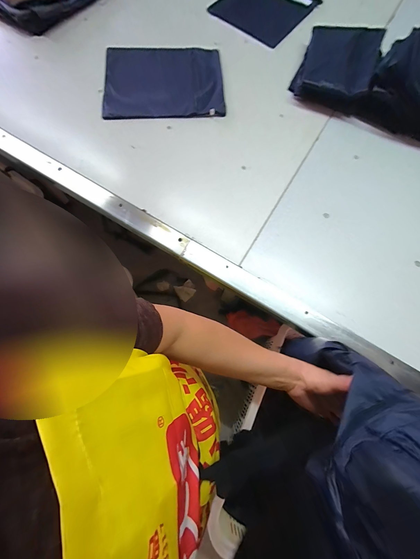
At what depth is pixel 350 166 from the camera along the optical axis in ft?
2.022

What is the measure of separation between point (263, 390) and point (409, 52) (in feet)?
3.534

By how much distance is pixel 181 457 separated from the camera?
0.699 feet

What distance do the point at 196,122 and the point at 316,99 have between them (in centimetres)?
35.0

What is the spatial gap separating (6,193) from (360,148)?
1.557 m

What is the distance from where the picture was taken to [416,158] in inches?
25.17

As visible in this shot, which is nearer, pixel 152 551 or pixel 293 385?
pixel 152 551

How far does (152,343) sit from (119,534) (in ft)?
0.529

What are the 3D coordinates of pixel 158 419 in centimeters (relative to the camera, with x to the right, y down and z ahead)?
(-4.4, 12.1, 19.6)

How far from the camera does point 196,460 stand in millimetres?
253

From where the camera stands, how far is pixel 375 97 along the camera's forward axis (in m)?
0.619

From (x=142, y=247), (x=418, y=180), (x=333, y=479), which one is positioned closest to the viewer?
(x=333, y=479)

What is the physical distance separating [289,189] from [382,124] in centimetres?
38.6

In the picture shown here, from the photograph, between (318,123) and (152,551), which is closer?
(152,551)

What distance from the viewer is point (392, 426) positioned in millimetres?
239

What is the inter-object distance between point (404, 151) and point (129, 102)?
78.2cm

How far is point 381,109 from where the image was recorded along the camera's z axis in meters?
0.637

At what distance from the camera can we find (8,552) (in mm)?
107

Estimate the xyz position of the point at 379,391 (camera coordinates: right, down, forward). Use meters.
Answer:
(0.205, 0.136, 0.274)

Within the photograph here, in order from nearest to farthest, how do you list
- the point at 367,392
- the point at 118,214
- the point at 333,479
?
the point at 333,479 → the point at 367,392 → the point at 118,214

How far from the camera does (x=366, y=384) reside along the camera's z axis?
283 mm

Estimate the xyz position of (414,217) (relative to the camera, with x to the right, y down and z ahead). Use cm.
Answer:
(52.8, -15.9, 58.6)

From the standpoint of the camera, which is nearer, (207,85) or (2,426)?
(2,426)
